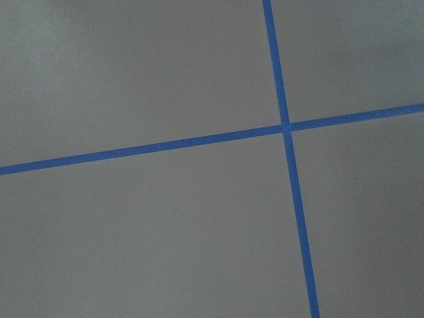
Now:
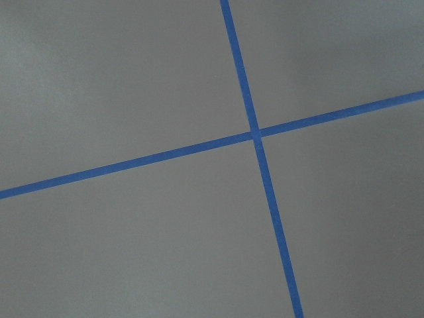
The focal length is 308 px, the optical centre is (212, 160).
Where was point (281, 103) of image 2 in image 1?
[314, 99]
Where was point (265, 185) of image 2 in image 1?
[291, 179]
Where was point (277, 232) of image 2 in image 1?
[300, 226]
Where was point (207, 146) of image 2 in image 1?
[237, 136]
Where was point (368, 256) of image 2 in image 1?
[387, 257]
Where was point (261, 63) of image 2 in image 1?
[297, 58]
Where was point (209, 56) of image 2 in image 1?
[245, 47]
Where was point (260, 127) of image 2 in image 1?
[290, 121]
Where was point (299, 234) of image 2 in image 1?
[321, 231]
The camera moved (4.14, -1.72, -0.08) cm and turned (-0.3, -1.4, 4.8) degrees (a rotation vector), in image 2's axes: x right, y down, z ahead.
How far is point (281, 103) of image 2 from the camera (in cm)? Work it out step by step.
In image 1: (314, 99)
Lens distortion: small
With the camera's turn undone = (314, 99) rotated by (0.3, 1.4, -4.8) degrees = (317, 88)
Parallax in x = 317 - 281 = 36 px
Pixels from centre = 317 - 212 = 105 px
Depth = (focal length * move right - pixels from centre * move ahead) / parallax = (308 * 4.14 - 105 * (-0.08)) / 36 = (1275.12 - (-8.4)) / 36 = 1283.52 / 36 = 35.7 cm
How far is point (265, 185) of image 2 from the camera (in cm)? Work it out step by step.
In image 1: (291, 179)
Lens distortion: small
With the camera's turn undone = (291, 179) rotated by (0.3, 1.4, -4.8) degrees = (300, 170)
Parallax in x = 300 - 265 = 35 px
Pixels from centre = 300 - 212 = 88 px
Depth = (focal length * move right - pixels from centre * move ahead) / parallax = (308 * 4.14 - 88 * (-0.08)) / 35 = (1275.12 - (-7.04)) / 35 = 1282.16 / 35 = 36.6 cm
